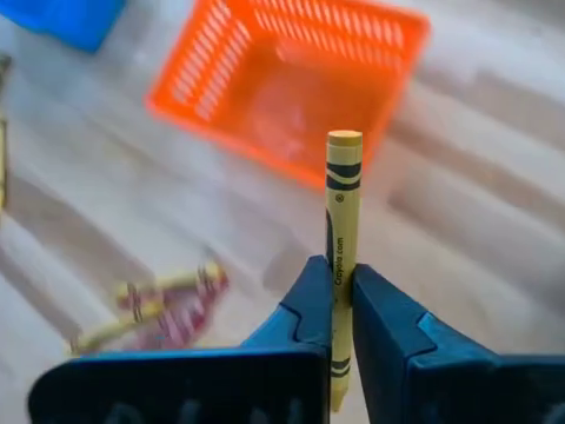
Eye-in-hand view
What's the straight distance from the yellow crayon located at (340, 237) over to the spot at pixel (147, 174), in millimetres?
Straight line: 258 mm.

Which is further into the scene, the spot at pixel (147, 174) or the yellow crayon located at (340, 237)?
The spot at pixel (147, 174), it's more distant.

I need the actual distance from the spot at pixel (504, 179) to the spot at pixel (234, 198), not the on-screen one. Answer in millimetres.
Roughly 186 mm.

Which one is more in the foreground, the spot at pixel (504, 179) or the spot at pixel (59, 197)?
The spot at pixel (504, 179) is nearer.

